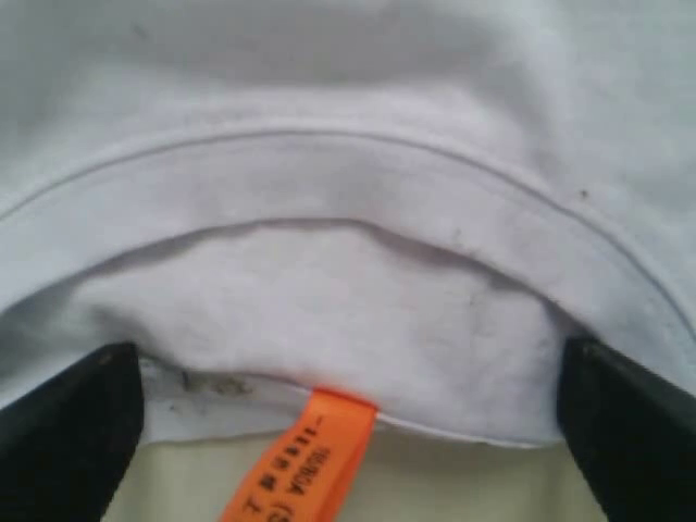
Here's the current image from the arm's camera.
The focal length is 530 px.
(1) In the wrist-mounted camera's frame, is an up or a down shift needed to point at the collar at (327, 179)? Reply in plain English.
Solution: From the wrist cam's viewpoint, getting the tool on the collar at (327, 179) means going up.
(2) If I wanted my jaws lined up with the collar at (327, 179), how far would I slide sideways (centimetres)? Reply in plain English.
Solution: Lining my fingers up with the collar at (327, 179) takes a sideways move of 0.5 cm left.
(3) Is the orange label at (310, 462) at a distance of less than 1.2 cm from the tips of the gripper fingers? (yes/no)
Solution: No.
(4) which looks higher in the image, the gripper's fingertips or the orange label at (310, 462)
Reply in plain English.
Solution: The gripper's fingertips are higher in the image.
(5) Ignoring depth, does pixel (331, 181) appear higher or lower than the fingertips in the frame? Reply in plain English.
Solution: Pixel (331, 181) is higher in the frame.
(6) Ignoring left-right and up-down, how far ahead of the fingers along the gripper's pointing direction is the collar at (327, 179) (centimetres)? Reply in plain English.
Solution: The gripper's remaining advance to be level with the collar at (327, 179) is 0.7 cm.
